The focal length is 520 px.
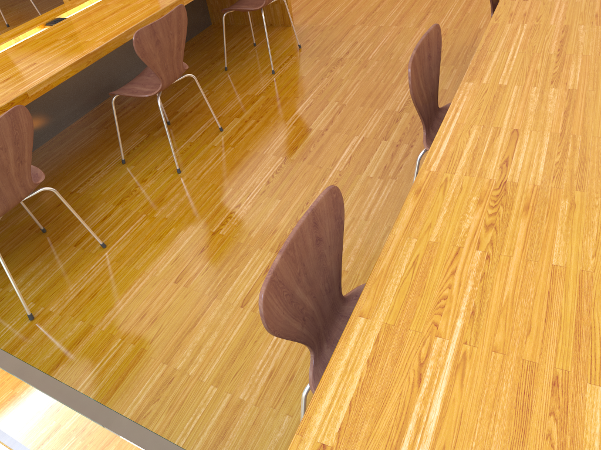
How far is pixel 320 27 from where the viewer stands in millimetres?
3850

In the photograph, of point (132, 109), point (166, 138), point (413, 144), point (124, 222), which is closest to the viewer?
point (124, 222)

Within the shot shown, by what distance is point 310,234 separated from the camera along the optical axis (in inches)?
43.8

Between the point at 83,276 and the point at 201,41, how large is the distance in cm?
248

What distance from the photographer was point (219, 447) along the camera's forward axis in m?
1.46

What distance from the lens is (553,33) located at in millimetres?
1818

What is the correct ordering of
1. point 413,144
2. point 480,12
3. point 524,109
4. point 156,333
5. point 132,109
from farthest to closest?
point 480,12
point 132,109
point 413,144
point 156,333
point 524,109

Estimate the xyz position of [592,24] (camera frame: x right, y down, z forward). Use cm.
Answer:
(103, -71, 183)

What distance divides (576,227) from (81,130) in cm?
280

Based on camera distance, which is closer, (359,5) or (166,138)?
(166,138)

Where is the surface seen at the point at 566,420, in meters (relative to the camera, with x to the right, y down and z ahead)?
(0.40, 0.29, 0.78)

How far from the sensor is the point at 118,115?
3.18 metres

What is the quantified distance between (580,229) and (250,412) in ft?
3.34

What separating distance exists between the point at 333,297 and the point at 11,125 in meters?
1.26

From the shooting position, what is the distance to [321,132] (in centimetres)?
270

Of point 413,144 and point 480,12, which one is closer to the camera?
point 413,144

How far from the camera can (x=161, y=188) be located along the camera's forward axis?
2.50 meters

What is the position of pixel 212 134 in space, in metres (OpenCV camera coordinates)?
(-0.48, -0.49, 2.84)

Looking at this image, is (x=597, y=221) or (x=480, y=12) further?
(x=480, y=12)

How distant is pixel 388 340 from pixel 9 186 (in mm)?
1485

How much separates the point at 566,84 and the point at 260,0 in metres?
2.31

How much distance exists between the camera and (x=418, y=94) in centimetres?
169

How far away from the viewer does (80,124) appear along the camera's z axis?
10.4ft
